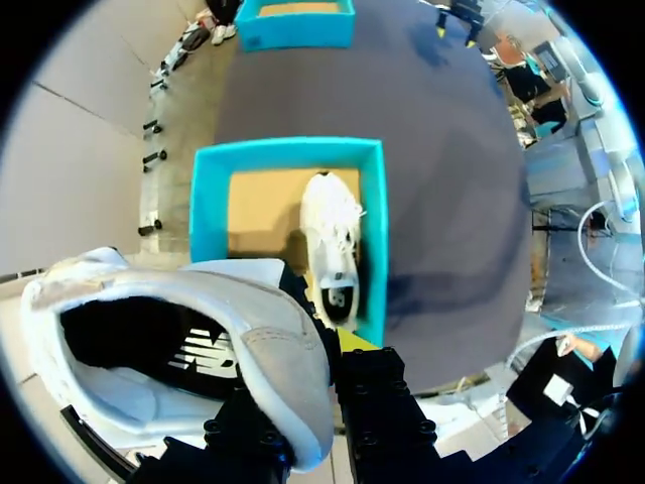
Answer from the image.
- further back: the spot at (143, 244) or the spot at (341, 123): spot at (143, 244)
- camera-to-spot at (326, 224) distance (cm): 34.5
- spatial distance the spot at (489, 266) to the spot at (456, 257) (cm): 14.0
